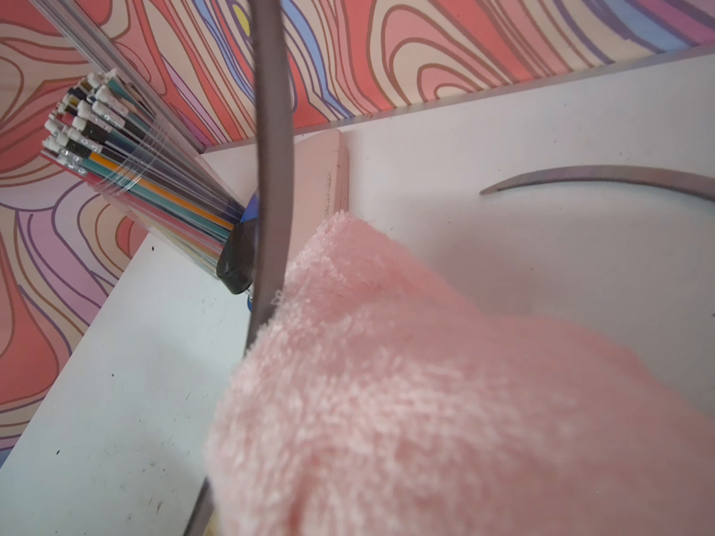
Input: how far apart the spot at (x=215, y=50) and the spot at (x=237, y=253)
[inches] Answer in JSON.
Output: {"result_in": 12.4}
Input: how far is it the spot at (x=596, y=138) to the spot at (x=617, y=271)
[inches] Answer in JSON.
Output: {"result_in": 4.0}
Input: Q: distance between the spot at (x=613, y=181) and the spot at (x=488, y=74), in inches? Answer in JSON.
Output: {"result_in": 6.6}
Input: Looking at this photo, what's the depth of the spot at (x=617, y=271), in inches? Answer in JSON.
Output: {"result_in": 7.7}
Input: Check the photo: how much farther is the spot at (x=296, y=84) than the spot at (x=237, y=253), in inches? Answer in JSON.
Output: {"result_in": 5.7}
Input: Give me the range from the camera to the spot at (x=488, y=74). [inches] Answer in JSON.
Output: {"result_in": 12.8}
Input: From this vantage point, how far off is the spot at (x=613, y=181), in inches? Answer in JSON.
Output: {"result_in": 8.8}
